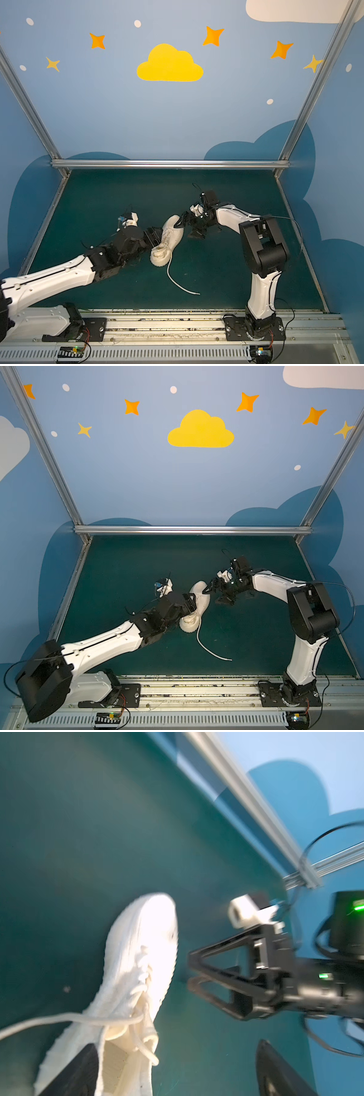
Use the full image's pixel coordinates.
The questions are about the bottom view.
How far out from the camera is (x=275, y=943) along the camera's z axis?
18.8 cm

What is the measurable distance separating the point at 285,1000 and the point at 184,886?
224 millimetres

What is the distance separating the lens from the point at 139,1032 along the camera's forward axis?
0.532 feet

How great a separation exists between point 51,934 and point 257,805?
0.492 metres

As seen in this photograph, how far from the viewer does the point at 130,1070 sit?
0.507 ft

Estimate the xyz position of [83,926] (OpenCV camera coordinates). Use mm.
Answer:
(-106, 14, 218)

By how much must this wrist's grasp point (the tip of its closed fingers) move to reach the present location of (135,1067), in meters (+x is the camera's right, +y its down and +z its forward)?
(-0.033, 0.055, 0.062)

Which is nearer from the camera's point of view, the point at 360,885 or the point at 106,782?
the point at 106,782

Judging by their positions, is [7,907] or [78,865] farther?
[78,865]

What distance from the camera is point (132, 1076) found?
0.149 m

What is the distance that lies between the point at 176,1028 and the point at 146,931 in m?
0.133

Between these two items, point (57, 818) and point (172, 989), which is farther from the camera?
point (172, 989)

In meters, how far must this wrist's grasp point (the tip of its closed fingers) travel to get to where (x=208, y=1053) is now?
0.240

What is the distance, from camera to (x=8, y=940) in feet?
0.563

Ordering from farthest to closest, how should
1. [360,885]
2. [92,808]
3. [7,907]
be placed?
[360,885], [92,808], [7,907]

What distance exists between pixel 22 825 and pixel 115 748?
0.203m

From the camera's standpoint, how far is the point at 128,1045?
168 millimetres

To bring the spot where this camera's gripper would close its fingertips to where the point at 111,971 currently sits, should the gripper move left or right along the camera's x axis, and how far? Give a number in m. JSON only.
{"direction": "left", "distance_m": 0.064}

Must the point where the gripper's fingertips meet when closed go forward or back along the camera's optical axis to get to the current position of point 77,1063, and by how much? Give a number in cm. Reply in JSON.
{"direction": "back", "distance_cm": 1.8}

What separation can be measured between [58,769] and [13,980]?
0.229 m

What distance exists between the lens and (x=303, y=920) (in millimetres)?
654

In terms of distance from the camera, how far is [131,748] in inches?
13.91

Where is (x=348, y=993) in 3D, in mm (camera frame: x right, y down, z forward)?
(154, 69, 188)

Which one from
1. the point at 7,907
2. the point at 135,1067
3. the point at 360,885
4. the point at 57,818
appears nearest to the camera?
the point at 135,1067

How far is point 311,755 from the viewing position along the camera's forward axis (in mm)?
450

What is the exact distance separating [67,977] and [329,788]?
637mm

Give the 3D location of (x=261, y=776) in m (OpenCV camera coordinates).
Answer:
(0.177, -0.285, 0.486)
